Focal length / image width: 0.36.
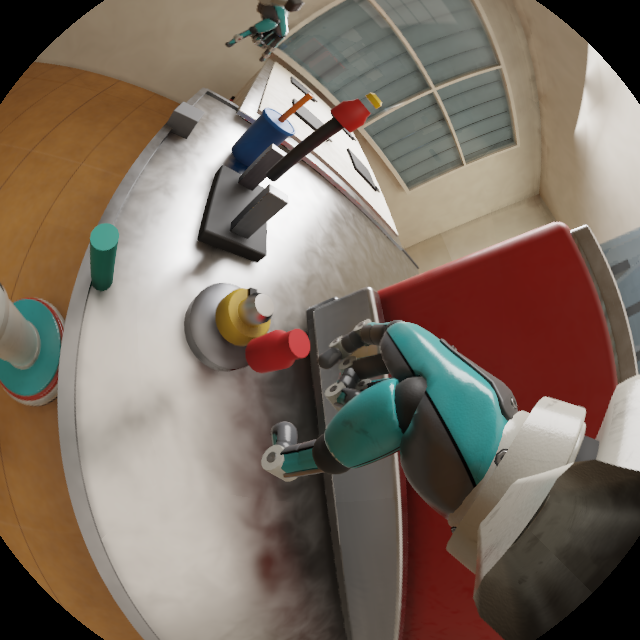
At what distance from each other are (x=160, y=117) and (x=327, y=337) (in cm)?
221.0

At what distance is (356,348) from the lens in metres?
0.120

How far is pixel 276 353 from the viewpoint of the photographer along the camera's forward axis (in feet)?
0.662

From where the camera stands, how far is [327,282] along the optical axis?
55.4 centimetres

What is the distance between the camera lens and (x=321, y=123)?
877 mm

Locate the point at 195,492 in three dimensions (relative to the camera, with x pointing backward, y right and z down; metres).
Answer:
(-0.197, -0.150, 0.207)

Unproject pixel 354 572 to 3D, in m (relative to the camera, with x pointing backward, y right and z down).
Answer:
(-0.229, 0.060, 0.441)

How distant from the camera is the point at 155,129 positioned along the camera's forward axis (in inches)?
39.50

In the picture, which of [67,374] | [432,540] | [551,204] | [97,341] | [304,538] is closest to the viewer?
[67,374]

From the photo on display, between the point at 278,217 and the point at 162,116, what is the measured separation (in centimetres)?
194.7

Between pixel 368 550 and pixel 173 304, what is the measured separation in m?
0.468

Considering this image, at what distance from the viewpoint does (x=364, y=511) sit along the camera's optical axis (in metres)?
0.261

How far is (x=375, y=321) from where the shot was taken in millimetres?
322

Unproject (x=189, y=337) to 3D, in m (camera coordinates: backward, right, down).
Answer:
(-0.252, -0.159, 0.021)

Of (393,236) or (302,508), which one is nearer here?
(302,508)

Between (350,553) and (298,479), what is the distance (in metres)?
0.173

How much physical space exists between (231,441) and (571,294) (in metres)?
0.498

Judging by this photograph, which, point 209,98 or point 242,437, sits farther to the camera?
point 209,98

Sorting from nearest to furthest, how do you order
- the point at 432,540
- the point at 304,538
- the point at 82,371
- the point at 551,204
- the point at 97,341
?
the point at 82,371 → the point at 97,341 → the point at 432,540 → the point at 304,538 → the point at 551,204

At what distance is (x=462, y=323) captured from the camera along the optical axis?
0.285 metres

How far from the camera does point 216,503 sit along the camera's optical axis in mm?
209

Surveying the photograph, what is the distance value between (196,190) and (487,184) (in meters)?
3.892

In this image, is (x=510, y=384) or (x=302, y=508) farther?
(x=302, y=508)
